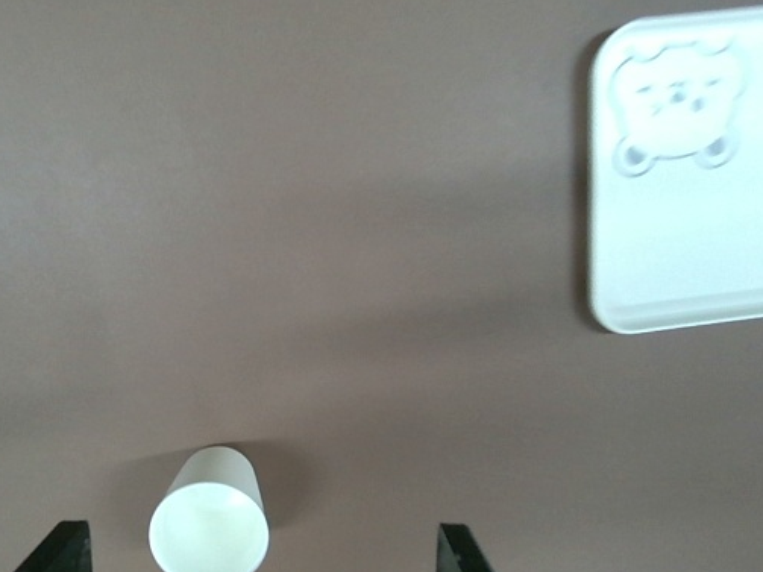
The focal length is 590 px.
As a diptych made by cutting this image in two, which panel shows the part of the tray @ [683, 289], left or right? Right.
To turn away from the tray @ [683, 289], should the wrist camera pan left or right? Left.
